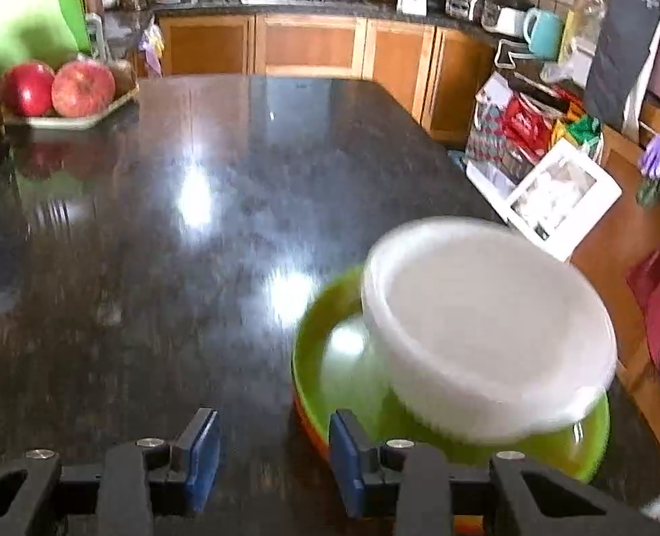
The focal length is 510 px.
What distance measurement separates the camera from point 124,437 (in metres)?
0.247

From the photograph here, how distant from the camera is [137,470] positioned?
82mm

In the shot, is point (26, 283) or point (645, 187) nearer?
point (26, 283)

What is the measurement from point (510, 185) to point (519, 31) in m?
0.821

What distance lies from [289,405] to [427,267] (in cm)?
11.0

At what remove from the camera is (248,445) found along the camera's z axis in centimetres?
25.6

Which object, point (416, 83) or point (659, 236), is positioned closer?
point (659, 236)

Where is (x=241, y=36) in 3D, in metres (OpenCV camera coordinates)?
(-0.452, -1.262, 2.510)

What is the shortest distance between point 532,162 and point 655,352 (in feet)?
3.628

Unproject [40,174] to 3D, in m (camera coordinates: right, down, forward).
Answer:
(-0.306, -0.106, 0.471)

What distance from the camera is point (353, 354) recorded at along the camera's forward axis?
11.85 inches

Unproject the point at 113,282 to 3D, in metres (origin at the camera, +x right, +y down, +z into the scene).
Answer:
(-0.158, 0.009, 0.347)

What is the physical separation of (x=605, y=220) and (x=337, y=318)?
5.488ft

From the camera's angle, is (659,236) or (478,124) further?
(478,124)

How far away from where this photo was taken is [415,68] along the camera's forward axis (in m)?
2.820

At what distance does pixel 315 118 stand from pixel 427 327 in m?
0.445

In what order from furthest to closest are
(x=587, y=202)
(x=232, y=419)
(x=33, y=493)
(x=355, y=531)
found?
1. (x=587, y=202)
2. (x=232, y=419)
3. (x=355, y=531)
4. (x=33, y=493)

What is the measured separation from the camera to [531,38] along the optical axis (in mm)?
2122

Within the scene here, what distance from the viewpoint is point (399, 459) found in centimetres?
10.2

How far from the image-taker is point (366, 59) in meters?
2.742

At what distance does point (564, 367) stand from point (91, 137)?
559 millimetres

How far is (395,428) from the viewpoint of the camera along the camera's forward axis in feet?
0.852

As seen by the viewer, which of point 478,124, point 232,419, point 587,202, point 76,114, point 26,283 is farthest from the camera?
point 478,124
